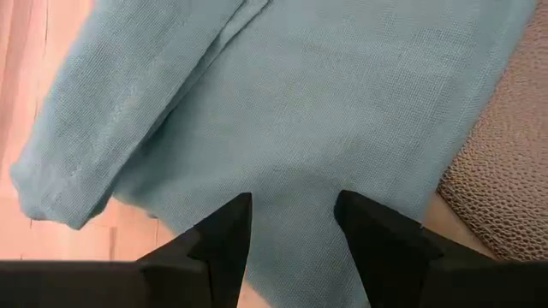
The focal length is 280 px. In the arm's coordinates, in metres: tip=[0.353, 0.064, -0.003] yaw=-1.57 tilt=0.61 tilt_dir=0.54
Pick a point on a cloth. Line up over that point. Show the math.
Cloth: pixel (328, 101)
Going straight down, the gripper lands at: (302, 205)
Error right in the image ≈ 0.012 m
Error up in the image ≈ 0.041 m
Image right, in the arm's axes = (cos(yaw), sin(yaw)) = (cos(-1.57), sin(-1.57)) = (0.001, -1.000)
Image up, in the arm's axes = (-sin(yaw), cos(yaw)) = (1.000, 0.001)
Move = error right * image right + error up * image up = 0.012 * (0.001, -1.000) + 0.041 * (1.000, 0.001) = (0.041, -0.012) m
New position = tip + move = (0.353, 0.064) + (0.041, -0.012) = (0.394, 0.052) m
Length of the move = sqrt(0.041^2 + (-0.012)^2) = 0.043 m
Lined up before moving (within 0.02 m)? 0.043 >= 0.02, so no
